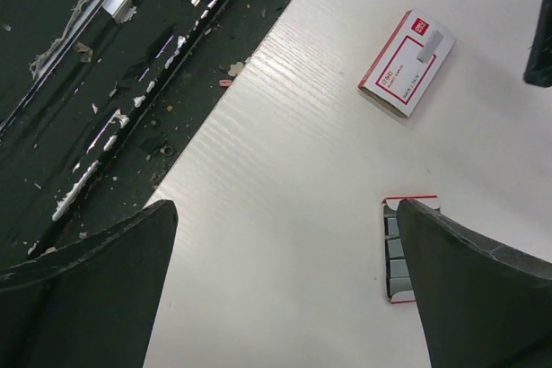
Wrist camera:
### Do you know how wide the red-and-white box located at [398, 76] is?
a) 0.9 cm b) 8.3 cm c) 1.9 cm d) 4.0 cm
d) 4.0 cm

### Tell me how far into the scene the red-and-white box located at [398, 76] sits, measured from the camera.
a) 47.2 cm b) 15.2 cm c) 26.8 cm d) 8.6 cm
c) 26.8 cm

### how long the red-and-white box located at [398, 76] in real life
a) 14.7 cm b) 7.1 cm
b) 7.1 cm

